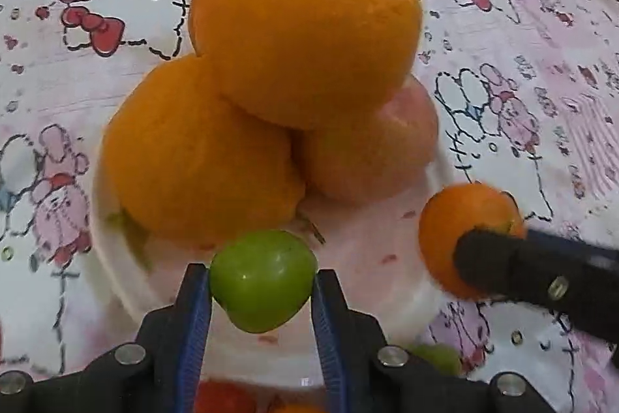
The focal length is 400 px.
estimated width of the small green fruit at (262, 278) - 3 cm.
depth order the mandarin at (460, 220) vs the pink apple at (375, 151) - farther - The pink apple.
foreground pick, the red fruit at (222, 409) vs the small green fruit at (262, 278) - The small green fruit.
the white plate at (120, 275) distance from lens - 17 cm.
